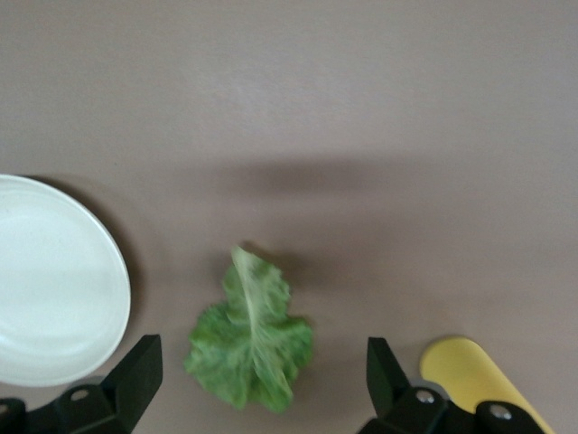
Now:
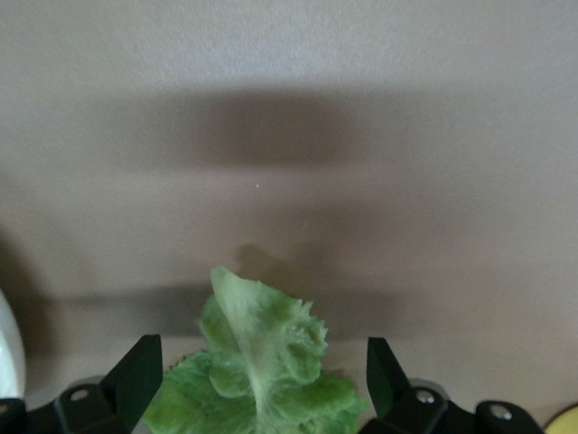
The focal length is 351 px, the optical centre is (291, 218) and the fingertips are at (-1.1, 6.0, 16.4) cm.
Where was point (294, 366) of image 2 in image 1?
[271, 305]
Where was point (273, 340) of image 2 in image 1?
[260, 287]
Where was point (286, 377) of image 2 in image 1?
[267, 312]
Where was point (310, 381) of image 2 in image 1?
[280, 315]
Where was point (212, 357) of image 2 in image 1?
[228, 304]
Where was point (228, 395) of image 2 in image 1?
[235, 322]
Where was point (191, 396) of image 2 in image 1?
[214, 328]
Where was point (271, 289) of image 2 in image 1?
[260, 259]
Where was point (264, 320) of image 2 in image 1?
[255, 274]
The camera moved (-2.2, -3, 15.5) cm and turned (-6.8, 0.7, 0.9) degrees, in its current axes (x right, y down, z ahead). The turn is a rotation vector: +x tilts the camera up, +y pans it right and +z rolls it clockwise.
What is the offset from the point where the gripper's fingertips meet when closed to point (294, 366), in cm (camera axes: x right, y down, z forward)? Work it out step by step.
Match in image 1: (271, 305)
Lens distortion: small
Corrected for the turn = (271, 305) rotated by (6.8, -0.7, -0.9) degrees = (268, 262)
Parallax in y = 262 − 366 = -104 px
Pixels from centre = 262 − 218 = 44 px
Depth = (focal length × move down − pixels from centre × move ahead) ÷ parallax = (351 × (-3) − 44 × 15.5) ÷ (-104) = (-1053 − 682) ÷ (-104) = -1735 ÷ (-104) = 16.7 cm
Right of the camera = (x − centre x) × depth ÷ focal length = (294 − 291) × 16.7 ÷ 351 = 0.1 cm
Down from the camera = (y − centre y) × depth ÷ focal length = (366 − 218) × 16.7 ÷ 351 = 7.0 cm
Offset = (right, down, depth) − fingertips = (0.1, 7.0, 16.7) − (-1.1, 6.0, 16.4) = (1.2, 1.0, 0.3) cm
Between the fingers? maybe
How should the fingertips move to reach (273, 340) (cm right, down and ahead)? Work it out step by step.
Match in image 1: (260, 287)
Lens distortion: small
Corrected for the turn = (260, 287) rotated by (6.8, -0.7, -0.9) degrees = (257, 245)
Parallax in y = 245 − 340 = -95 px
Pixels from centre = 245 − 218 = 27 px
Depth = (focal length × move down − pixels from centre × move ahead) ÷ parallax = (351 × (-3) − 27 × 15.5) ÷ (-95) = (-1053 − 418.5) ÷ (-95) = -1471.5 ÷ (-95) = 15.5 cm
Right of the camera = (x − centre x) × depth ÷ focal length = (273 − 291) × 15.5 ÷ 351 = -0.8 cm
Down from the camera = (y − centre y) × depth ÷ focal length = (340 − 218) × 15.5 ÷ 351 = 5.4 cm
Offset = (right, down, depth) − fingertips = (-0.8, 5.4, 15.5) − (-1.1, 6.0, 16.4) = (0.3, -0.6, -0.9) cm
Between the fingers? yes
